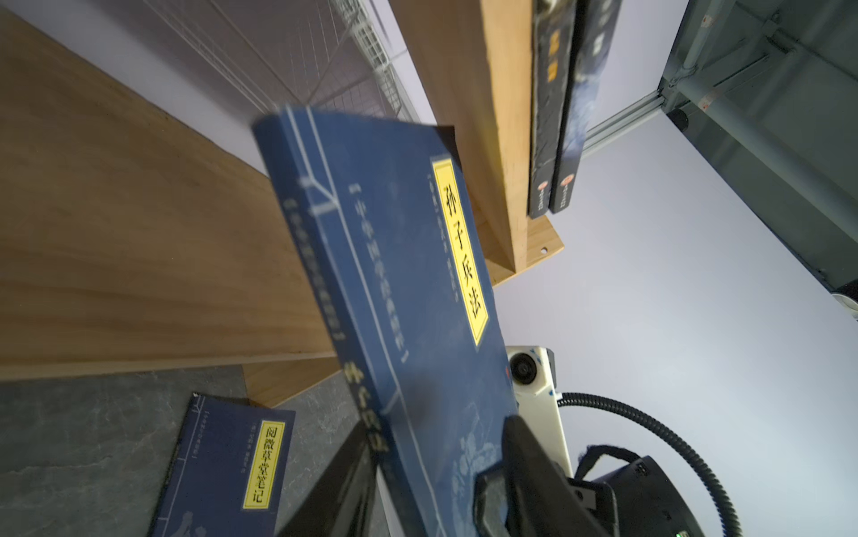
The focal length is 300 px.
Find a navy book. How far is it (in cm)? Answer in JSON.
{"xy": [368, 181], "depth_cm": 8.6}
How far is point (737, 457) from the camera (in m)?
0.536
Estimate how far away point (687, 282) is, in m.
0.627
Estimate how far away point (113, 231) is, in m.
0.170
